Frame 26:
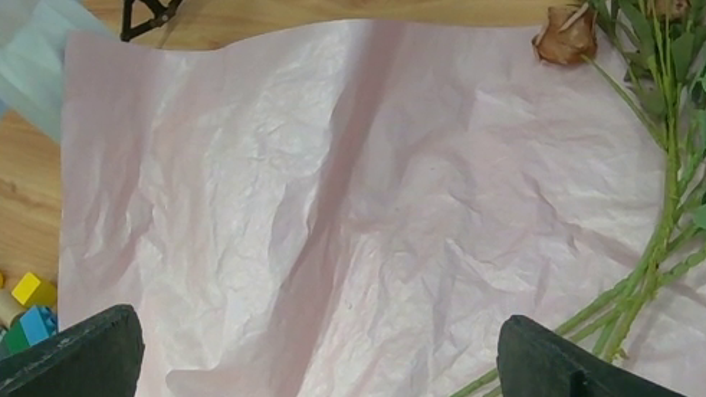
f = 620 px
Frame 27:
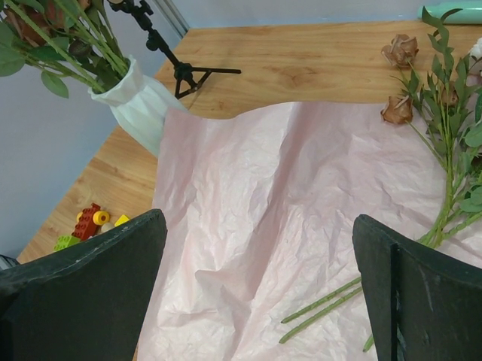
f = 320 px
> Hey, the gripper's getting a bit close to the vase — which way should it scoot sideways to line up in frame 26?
left
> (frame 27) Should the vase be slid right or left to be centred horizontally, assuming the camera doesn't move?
right
